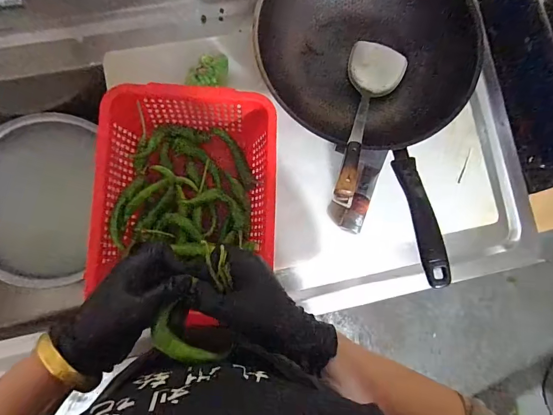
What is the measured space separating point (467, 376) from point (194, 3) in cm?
156.8

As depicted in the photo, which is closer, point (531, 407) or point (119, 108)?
point (119, 108)

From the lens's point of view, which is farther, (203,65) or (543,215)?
(543,215)

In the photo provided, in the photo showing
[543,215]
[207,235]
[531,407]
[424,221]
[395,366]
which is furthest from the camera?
[543,215]

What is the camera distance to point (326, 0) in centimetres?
59.9

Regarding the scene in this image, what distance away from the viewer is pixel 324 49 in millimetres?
608

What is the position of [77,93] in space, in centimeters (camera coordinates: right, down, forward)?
(-40.8, -23.3, 73.6)

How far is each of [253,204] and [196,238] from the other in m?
0.097

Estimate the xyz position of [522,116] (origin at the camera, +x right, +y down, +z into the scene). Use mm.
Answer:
(470, -173, 684)

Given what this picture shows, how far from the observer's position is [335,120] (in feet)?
1.899

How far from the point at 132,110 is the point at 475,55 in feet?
1.614

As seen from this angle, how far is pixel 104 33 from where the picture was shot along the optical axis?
60.6cm

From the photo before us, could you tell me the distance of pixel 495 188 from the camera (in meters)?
0.644

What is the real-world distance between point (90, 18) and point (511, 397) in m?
1.759

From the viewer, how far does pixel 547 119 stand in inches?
25.24

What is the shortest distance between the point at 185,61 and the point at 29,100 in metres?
0.364

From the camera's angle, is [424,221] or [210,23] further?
[210,23]

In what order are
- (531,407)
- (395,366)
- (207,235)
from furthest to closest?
(531,407)
(207,235)
(395,366)

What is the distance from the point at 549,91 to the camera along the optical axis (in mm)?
632

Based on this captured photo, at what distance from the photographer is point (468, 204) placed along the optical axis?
606 mm

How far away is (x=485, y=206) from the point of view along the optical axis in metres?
0.598

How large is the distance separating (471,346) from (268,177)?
4.389ft

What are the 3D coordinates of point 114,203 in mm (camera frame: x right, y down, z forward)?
(-218, -5, 482)
